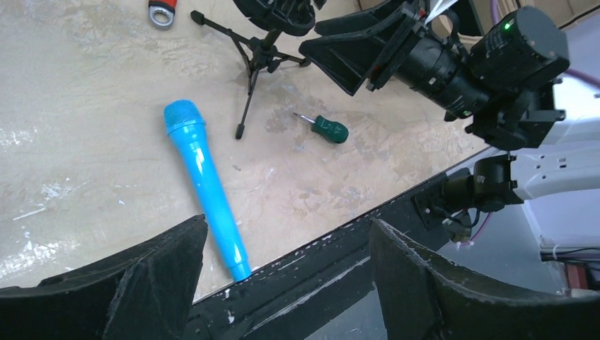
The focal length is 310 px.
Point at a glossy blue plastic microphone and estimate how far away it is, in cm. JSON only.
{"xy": [186, 132], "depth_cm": 36.4}
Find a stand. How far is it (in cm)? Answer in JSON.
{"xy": [267, 59], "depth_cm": 42.4}
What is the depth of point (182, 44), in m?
0.431
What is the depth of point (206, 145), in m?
0.381
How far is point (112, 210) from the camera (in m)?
0.347
